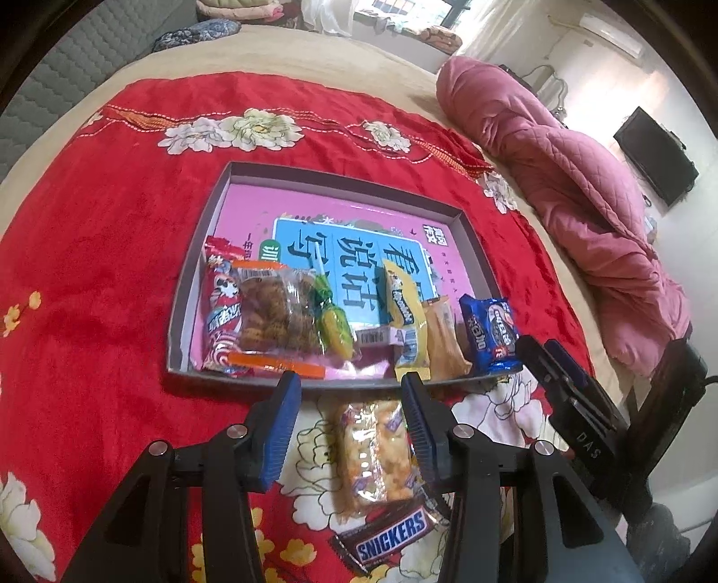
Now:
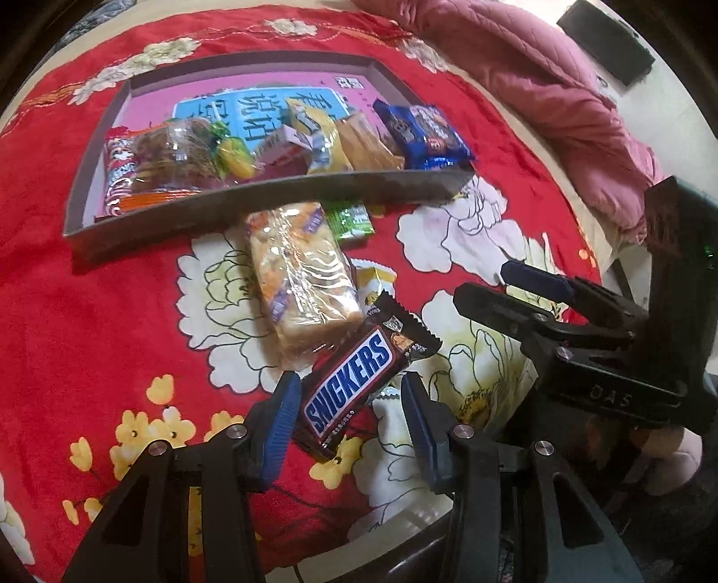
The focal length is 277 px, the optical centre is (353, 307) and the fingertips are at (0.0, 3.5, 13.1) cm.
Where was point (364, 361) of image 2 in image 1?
[407, 527]
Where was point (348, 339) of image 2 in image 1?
[400, 510]
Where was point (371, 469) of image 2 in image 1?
out of view
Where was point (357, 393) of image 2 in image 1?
[398, 545]
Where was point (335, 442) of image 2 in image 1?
[372, 568]
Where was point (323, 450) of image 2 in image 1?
[361, 569]
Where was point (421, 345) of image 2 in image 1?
[445, 520]
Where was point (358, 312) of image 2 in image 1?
[411, 495]
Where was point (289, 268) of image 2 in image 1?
[371, 458]
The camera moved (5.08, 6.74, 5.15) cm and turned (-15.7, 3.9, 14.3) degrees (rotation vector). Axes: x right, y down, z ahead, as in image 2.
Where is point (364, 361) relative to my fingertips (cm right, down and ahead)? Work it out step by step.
In image 1: (407, 527)
Lens distortion: too large to triangulate
Depth ~ 12.5 cm
Right of the camera = (x - centre x) * depth / focal length = (364 - 353) * 12.5 / 277 = 0.5 cm
Down from the camera = (y - centre y) * depth / focal length = (361 - 307) * 12.5 / 277 = 2.4 cm
Offset = (right, down, depth) - fingertips = (0.5, 2.4, 12.5) - (0.0, 3.5, 13.1) = (0.5, -1.1, -0.6) cm
Would the fingertips close on that exact spot? maybe
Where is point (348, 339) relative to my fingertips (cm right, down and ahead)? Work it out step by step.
In image 1: (400, 510)
Lens distortion: too large to triangulate
Depth ~ 13.4 cm
Right of the camera = (x - centre x) * depth / focal length = (348 - 353) * 13.4 / 277 = -0.2 cm
Down from the camera = (y - centre y) * depth / focal length = (339 - 307) * 13.4 / 277 = 1.5 cm
Offset = (right, down, depth) - fingertips = (-0.2, 1.5, 13.4) - (0.0, 3.5, 13.1) = (-0.2, -2.0, 0.3) cm
Would the fingertips close on that exact spot? maybe
